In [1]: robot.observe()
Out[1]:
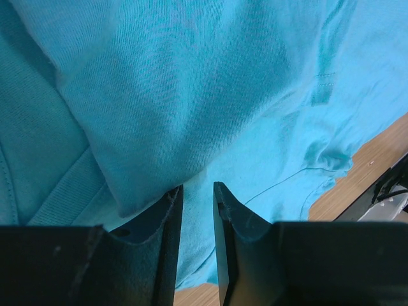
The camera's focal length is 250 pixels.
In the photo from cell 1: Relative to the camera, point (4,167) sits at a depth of 9 centimetres.
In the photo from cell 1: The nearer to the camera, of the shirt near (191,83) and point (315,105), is the shirt near (191,83).
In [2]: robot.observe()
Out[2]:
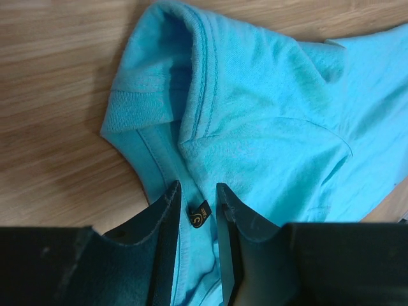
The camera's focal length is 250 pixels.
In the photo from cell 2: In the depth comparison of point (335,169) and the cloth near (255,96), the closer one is the cloth near (255,96).
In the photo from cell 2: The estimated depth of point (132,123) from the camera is 12 centimetres.
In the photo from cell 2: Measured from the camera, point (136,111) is 12 centimetres away.
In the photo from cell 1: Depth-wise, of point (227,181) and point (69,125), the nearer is point (69,125).
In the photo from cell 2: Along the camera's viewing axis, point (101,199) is 13 centimetres out.
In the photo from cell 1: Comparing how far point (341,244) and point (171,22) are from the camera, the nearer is point (341,244).
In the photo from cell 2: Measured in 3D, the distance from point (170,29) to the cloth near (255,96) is 6 centimetres.
